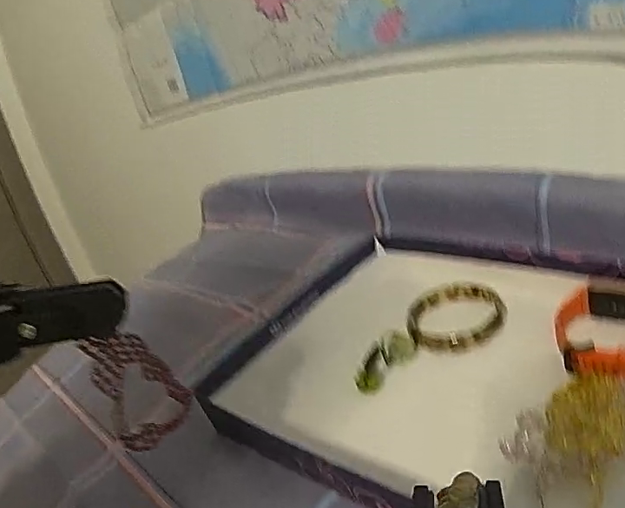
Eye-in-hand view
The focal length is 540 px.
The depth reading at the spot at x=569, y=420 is 20.5 centimetres.
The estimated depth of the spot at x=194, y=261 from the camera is 57.3 centimetres.
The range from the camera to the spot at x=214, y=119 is 68.1 centimetres.
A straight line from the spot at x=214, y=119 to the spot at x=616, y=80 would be 49.7 centimetres long.
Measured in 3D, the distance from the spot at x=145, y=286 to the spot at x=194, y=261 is 6.1 centimetres.
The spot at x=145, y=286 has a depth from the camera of 56.3 centimetres.
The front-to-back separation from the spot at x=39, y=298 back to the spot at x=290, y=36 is 32.8 centimetres.
